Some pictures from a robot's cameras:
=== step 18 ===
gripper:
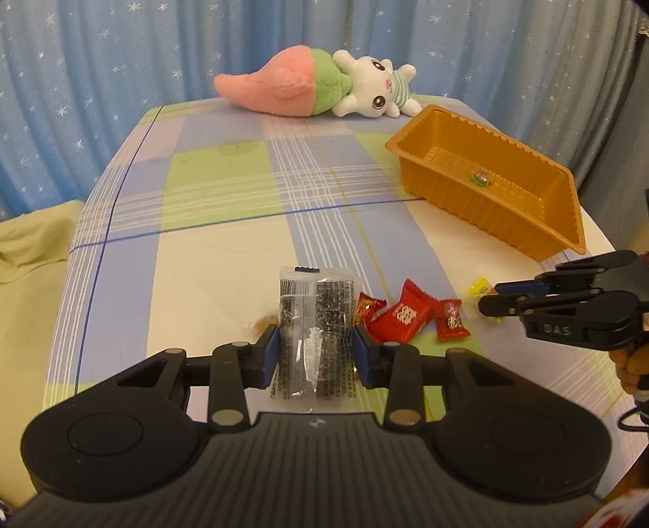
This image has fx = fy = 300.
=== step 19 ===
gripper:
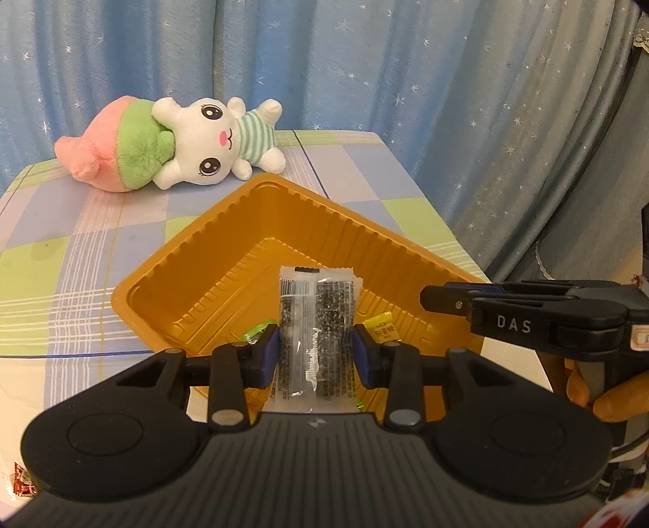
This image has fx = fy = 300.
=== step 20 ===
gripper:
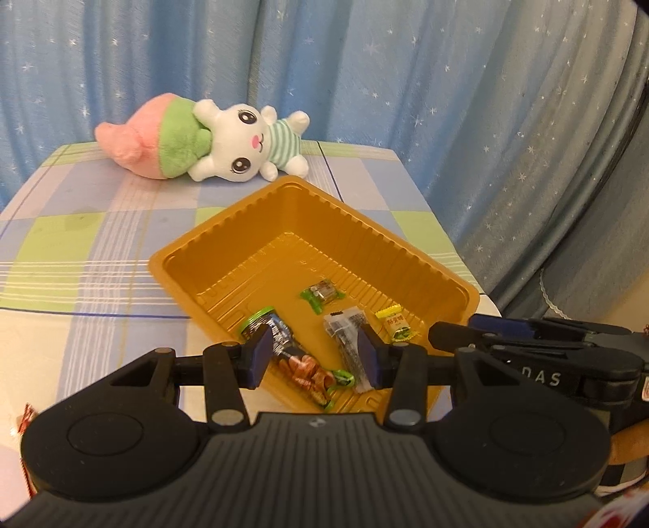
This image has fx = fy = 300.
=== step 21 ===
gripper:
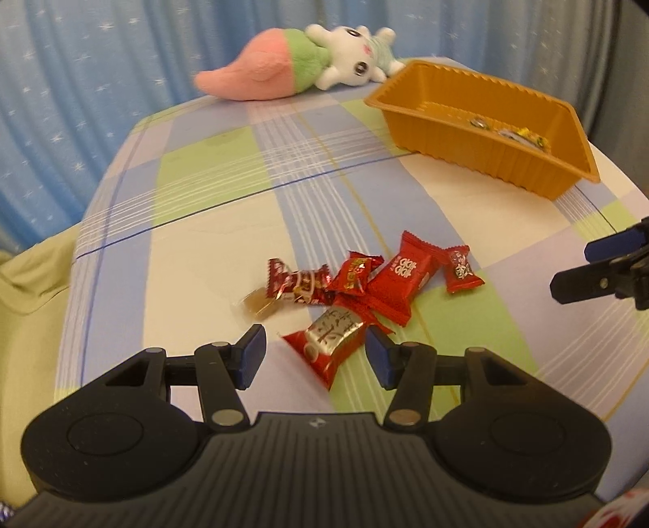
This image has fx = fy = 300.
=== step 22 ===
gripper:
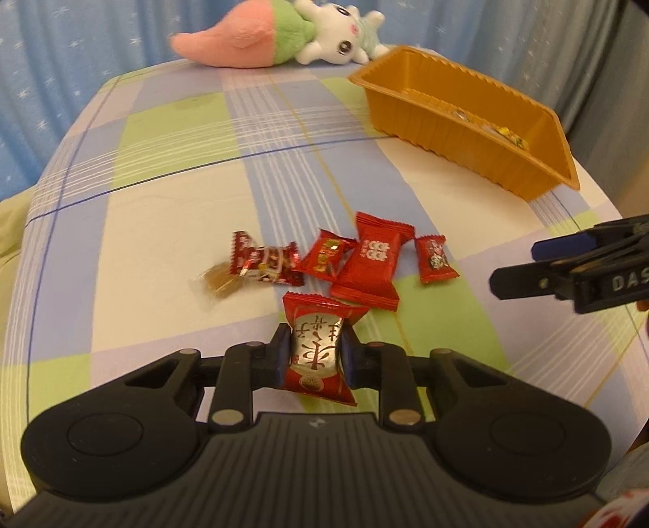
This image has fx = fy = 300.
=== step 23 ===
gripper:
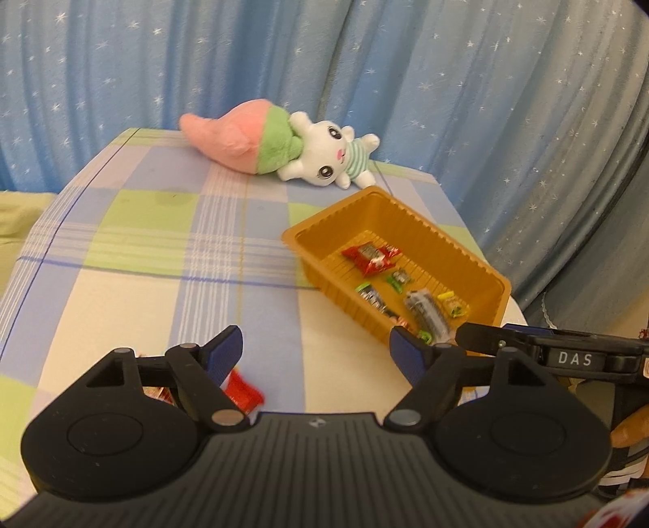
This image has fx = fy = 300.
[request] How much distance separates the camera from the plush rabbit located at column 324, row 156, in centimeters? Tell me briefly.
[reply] I'd say 51.0 centimetres.
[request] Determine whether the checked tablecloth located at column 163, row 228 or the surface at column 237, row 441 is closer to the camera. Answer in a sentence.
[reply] It looks like the surface at column 237, row 441 is nearer.
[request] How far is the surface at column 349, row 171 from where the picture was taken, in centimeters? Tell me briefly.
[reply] The surface at column 349, row 171 sits about 56.1 centimetres away.
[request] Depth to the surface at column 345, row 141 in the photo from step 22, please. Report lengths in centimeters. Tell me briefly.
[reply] About 31.5 centimetres from the camera.
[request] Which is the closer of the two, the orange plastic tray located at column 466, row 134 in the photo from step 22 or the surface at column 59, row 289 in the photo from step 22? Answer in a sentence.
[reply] That would be the surface at column 59, row 289 in the photo from step 22.
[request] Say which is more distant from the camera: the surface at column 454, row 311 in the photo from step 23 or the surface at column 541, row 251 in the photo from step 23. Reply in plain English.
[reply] Probably the surface at column 541, row 251 in the photo from step 23.
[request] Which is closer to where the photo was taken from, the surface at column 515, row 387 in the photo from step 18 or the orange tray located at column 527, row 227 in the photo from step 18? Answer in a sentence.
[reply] I'd say the surface at column 515, row 387 in the photo from step 18.
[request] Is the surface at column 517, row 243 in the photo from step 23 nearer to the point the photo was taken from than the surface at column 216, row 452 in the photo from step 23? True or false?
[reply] false
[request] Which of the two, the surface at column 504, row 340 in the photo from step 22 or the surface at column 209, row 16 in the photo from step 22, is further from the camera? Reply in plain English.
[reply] The surface at column 209, row 16 in the photo from step 22.
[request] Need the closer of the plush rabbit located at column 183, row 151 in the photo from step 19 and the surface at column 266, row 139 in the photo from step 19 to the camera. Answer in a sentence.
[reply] The closer one is the plush rabbit located at column 183, row 151 in the photo from step 19.
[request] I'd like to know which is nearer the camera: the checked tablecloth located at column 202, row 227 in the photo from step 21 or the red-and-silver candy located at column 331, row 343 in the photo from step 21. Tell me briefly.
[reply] The red-and-silver candy is nearer.
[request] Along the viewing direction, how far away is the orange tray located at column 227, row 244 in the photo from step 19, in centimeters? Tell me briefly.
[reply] I'd say 29.8 centimetres.
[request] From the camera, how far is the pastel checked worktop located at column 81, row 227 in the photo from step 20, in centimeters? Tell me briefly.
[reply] 34.2 centimetres or so.
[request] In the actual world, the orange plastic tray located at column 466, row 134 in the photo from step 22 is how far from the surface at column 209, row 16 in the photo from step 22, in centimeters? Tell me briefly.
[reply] About 64.1 centimetres.
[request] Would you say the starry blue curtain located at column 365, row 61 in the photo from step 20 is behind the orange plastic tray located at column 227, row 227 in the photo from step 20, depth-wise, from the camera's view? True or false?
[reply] true
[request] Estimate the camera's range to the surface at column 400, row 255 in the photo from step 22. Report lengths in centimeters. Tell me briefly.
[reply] That's 23.2 centimetres.
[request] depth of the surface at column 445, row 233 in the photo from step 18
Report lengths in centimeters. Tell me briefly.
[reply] 33.2 centimetres.
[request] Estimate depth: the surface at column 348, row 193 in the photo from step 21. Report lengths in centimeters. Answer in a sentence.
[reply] The camera is 30.4 centimetres from the surface at column 348, row 193 in the photo from step 21.
